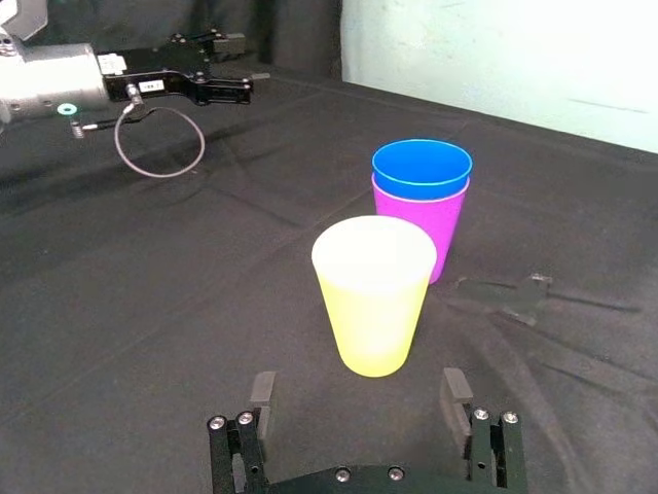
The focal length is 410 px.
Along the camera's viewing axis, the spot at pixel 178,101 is twenty-six inches out.
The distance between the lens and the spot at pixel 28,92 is thirteen inches.
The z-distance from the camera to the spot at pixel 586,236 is thirteen inches.
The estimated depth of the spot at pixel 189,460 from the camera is eight inches.
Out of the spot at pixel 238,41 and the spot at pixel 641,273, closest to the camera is the spot at pixel 641,273.
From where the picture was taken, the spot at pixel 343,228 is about nine inches away.
